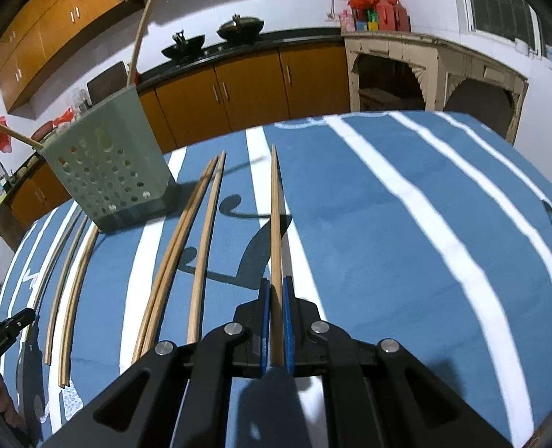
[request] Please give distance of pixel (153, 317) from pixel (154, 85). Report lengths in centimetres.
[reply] Approximately 141.2 centimeters.
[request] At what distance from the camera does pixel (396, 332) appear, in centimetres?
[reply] Approximately 11.5 centimeters.
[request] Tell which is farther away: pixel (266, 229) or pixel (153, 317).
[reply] Pixel (266, 229).
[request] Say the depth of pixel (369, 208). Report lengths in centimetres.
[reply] Approximately 19.2 centimeters.
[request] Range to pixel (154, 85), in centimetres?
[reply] Approximately 101.6 centimeters.
